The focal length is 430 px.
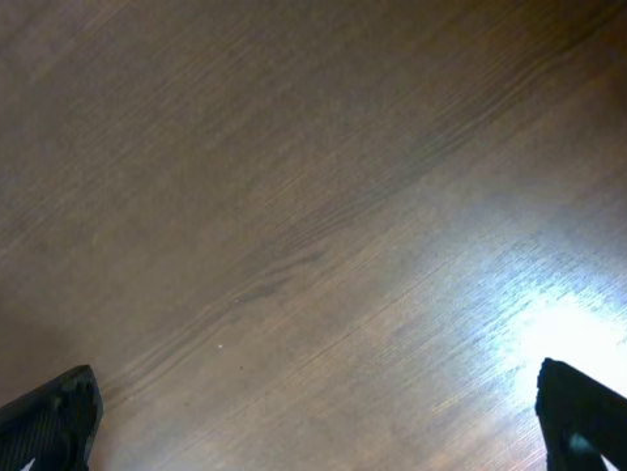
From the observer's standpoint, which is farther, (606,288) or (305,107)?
(606,288)

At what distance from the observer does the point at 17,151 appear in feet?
1.204

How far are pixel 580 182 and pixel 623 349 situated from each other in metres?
0.164

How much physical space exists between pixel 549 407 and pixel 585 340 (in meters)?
0.381

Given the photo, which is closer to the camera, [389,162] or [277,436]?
[389,162]

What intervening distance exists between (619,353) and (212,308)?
0.383m

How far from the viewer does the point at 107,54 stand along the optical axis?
360 mm

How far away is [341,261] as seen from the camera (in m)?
0.384

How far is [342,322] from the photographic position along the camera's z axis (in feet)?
1.282

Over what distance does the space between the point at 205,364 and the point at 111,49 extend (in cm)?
29.3

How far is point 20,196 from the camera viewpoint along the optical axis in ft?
1.218

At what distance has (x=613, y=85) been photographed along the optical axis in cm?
37.4

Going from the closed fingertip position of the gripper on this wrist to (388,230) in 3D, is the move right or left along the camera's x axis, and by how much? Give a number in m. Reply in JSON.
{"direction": "right", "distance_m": 0.070}

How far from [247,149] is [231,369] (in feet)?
0.663

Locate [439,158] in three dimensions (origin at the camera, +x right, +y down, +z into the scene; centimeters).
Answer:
(11.1, -6.8, 37.7)

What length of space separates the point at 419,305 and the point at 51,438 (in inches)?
13.82

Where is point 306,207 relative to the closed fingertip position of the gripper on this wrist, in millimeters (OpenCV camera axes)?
(-4, -60, 284)

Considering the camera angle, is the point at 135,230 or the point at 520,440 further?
the point at 520,440

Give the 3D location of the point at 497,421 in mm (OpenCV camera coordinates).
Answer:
(174, 177, 405)

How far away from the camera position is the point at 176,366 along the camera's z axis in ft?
1.284

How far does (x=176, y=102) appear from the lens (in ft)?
1.202

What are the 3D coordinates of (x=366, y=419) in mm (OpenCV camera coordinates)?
(50, 174, 402)

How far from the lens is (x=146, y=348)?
38.9cm

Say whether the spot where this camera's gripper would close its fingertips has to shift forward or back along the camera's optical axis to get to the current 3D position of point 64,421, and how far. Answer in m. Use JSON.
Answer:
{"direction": "back", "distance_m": 0.020}

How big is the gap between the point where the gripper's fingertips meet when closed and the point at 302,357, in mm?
309
